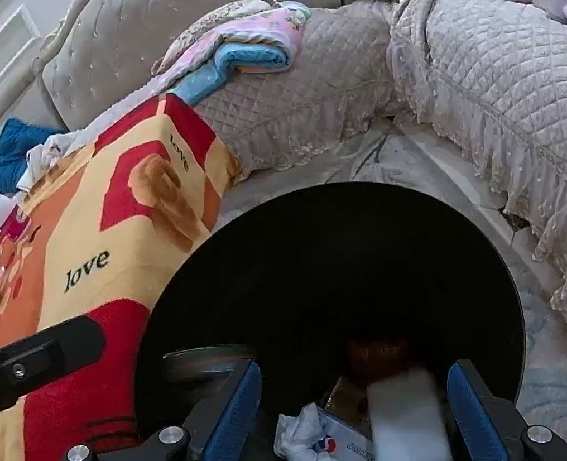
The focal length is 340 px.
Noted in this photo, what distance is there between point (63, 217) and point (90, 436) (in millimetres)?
283

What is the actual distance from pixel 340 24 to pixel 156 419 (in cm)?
109.9

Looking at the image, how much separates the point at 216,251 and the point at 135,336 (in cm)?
7.6

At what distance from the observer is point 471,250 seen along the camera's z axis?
5.94 inches

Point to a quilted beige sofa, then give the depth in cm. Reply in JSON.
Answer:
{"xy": [541, 94], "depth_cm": 40.4}

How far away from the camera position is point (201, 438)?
0.239 feet

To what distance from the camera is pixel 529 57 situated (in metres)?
0.423

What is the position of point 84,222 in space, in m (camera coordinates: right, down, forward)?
(-0.197, -0.014, 0.299)

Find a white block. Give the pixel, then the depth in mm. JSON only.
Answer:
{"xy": [409, 432], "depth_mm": 209}

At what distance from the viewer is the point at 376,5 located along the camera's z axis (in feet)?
3.442

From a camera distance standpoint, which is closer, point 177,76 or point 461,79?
point 461,79

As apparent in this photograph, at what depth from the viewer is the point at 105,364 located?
0.565 feet

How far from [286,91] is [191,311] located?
894 mm

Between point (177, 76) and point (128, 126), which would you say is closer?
point (128, 126)

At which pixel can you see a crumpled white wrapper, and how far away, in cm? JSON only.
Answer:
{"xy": [310, 446], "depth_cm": 24.8}

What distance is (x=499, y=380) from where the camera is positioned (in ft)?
0.371

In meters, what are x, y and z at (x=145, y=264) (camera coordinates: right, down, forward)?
(-0.101, 0.022, 0.236)

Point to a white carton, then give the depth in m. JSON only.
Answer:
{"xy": [346, 446], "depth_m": 0.250}

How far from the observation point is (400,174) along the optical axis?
2.996 ft

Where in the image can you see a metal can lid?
[209, 361]

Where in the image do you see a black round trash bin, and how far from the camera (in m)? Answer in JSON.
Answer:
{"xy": [335, 261], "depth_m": 0.243}

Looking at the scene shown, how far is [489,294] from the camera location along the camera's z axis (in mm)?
140
